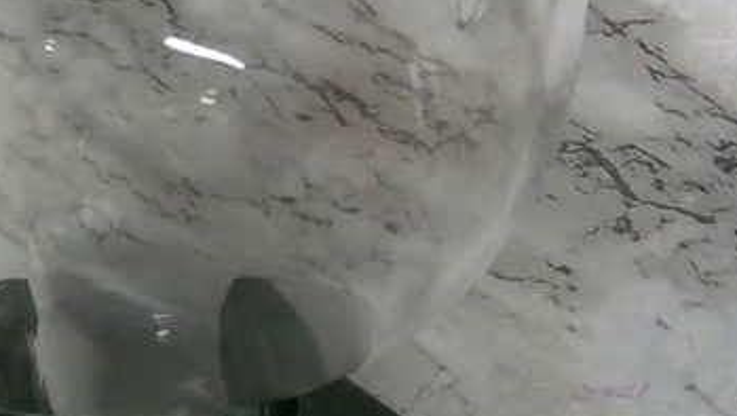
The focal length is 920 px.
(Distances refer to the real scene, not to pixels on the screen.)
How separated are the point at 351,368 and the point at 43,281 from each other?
0.054 m

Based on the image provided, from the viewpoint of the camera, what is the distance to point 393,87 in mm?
142

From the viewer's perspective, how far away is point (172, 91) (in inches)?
5.59

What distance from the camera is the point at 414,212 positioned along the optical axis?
0.146 metres

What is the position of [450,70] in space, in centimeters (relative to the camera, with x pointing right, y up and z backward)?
(1.2, 2.0, -14.1)

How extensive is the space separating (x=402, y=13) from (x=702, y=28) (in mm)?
42

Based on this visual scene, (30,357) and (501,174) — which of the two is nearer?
(30,357)

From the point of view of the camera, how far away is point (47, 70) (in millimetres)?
141

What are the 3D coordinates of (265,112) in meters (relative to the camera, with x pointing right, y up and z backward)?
(-0.016, 0.015, -0.143)

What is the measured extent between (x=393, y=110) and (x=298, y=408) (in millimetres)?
60

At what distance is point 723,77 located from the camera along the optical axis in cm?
14.2

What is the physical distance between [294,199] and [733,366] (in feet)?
0.233

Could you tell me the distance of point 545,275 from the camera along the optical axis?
149mm

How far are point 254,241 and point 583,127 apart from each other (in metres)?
0.052

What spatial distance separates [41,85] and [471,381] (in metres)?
0.084

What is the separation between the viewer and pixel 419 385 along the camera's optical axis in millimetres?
154

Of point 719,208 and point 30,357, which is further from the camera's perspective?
point 719,208

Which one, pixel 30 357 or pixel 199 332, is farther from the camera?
pixel 199 332

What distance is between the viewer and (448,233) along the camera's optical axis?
0.147m

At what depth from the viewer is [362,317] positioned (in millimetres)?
151

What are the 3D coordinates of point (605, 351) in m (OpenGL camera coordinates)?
(0.035, -0.022, -0.152)
